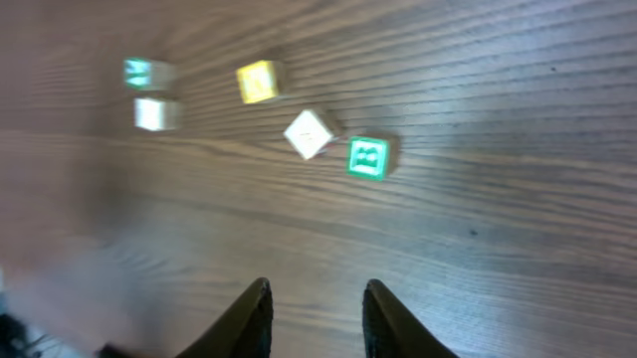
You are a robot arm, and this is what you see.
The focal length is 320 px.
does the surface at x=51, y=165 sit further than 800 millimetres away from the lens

No

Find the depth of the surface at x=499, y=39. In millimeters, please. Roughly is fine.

Roughly 209 millimetres

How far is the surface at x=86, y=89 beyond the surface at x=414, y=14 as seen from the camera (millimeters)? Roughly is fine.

Roughly 203 millimetres

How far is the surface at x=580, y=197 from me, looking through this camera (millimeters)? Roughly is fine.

Roughly 208 millimetres

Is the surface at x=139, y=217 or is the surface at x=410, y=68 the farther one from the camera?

The surface at x=139, y=217

